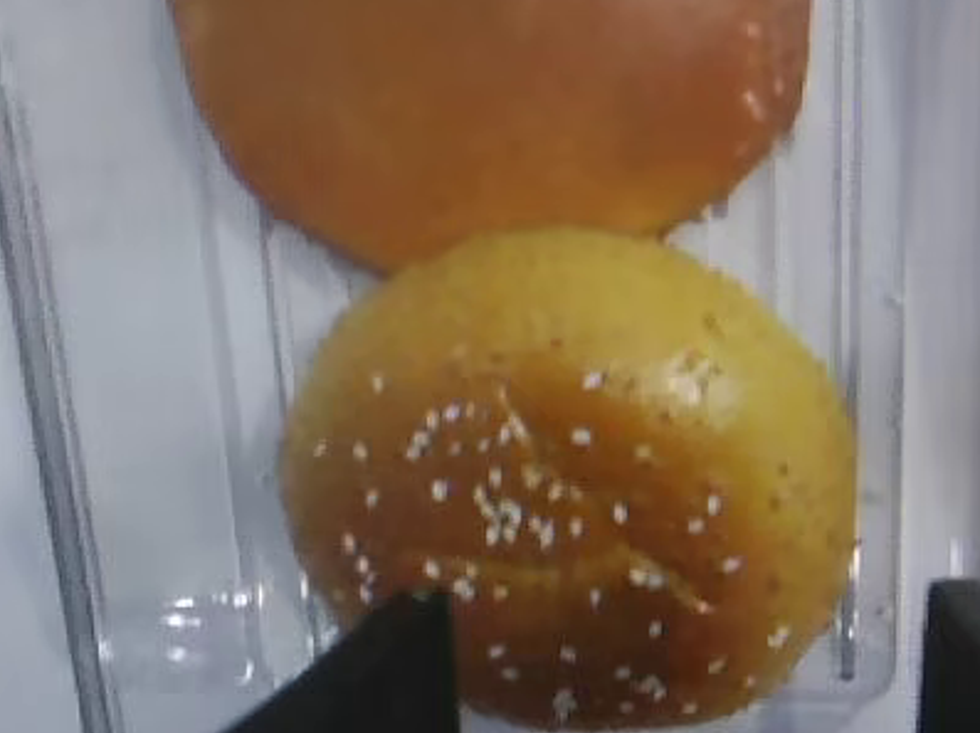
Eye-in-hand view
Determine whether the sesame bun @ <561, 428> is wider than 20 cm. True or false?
False.
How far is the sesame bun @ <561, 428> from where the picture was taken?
17.0 cm.
